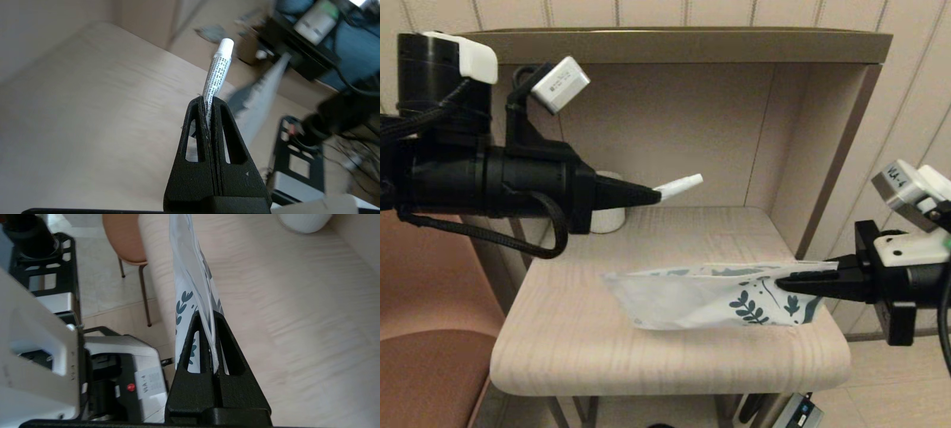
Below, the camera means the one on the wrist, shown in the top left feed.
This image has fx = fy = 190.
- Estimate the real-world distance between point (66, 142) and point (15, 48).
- Approximately 7.5 in
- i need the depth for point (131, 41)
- Approximately 16.5 in
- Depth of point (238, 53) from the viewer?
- Approximately 62.2 in
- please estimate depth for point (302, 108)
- Approximately 60.0 in
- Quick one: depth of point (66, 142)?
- Approximately 11.3 in
